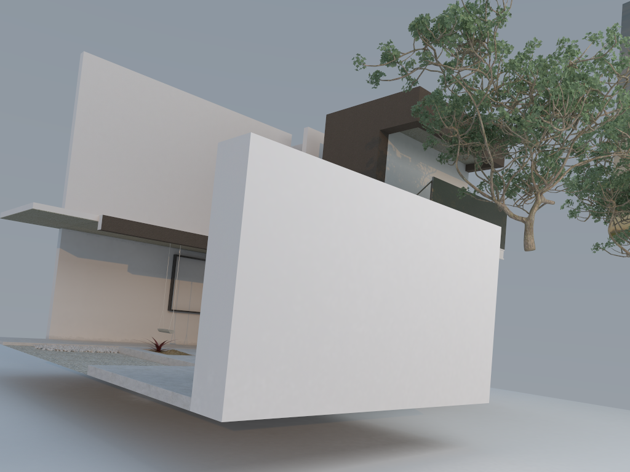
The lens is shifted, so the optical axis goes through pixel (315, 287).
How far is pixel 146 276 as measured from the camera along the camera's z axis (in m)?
11.9

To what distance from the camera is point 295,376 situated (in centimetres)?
483

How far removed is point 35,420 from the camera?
6613 mm

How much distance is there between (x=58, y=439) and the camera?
19.1ft

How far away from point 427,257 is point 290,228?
2.07m

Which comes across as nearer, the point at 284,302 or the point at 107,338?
the point at 284,302

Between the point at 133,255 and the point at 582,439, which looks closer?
the point at 582,439

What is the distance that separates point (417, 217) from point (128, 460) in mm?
3905

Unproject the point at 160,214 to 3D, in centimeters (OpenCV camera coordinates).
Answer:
(-346, -162, 1213)

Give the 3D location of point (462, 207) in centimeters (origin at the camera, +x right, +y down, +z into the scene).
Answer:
(326, -176, 1198)

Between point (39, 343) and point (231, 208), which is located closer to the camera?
point (231, 208)

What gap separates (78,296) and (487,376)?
8052 millimetres

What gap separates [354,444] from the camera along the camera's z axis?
6.90 meters

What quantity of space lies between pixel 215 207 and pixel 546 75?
19.8 feet

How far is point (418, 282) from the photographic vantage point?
239 inches

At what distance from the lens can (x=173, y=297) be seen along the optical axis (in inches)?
487

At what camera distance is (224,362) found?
436 cm

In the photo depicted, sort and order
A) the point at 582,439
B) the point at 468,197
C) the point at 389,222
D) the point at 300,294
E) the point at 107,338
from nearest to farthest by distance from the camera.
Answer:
the point at 300,294, the point at 389,222, the point at 582,439, the point at 107,338, the point at 468,197

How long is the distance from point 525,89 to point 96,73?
8.29m

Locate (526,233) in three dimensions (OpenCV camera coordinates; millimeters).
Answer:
(3526, -900, 9037)

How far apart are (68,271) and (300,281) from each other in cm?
763

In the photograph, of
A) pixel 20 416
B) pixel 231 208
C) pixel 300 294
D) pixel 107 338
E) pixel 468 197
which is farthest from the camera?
pixel 468 197

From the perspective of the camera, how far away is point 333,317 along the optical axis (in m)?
5.15
